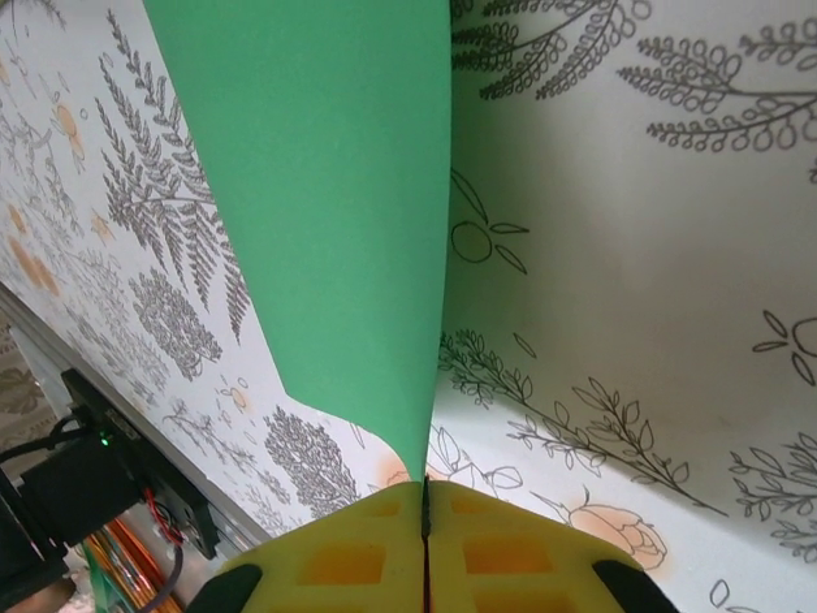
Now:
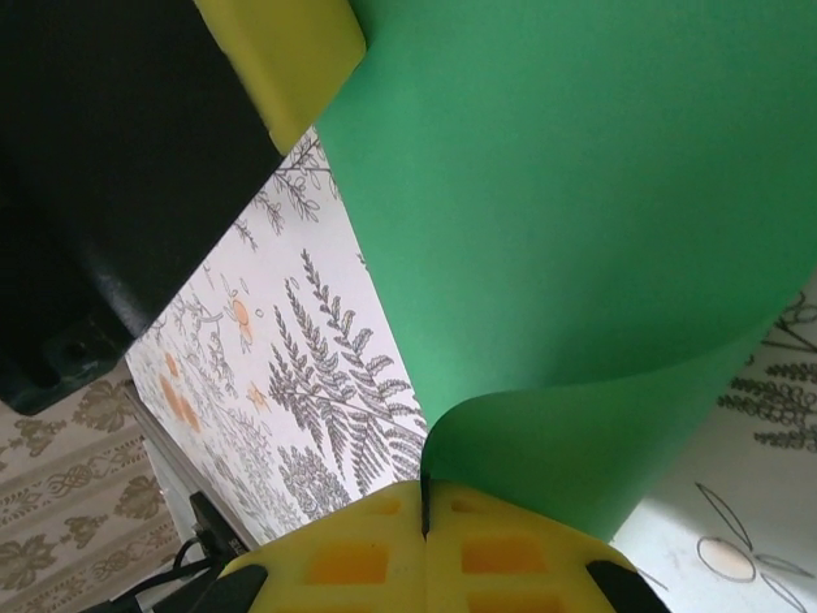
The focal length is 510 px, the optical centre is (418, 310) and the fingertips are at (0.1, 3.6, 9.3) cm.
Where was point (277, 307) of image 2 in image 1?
[98, 99]
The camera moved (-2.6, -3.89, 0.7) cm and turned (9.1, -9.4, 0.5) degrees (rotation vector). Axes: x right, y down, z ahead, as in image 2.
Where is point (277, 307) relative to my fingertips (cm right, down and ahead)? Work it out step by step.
In image 1: (98, 99)
Lens distortion: small
Corrected for the turn = (98, 99) rotated by (-9.1, 9.4, -0.5) degrees = (215, 204)
Disparity in y = 204 - 307 = -103 px
Pixels from centre = 204 - 310 = -106 px
Depth = (focal length · move down - pixels from centre · move ahead) / disparity = (510 · (-3.89) - (-106) · 0.7) / (-103) = (-1983.9 - (-74.2)) / (-103) = -1909.7 / (-103) = 18.5 cm
Right of the camera = (x - centre x) · depth / focal length = (277 - 418) · 18.5 / 510 = -5.1 cm
Down from the camera = (y - centre y) · depth / focal length = (307 - 310) · 18.5 / 510 = -0.1 cm
From the fingertips = (right, down, depth) - fingertips = (-5.1, -0.1, 18.5) - (0.1, 3.6, 9.3) = (-5.2, -3.7, 9.2) cm
If I closed now, would that point be between the fingertips? no
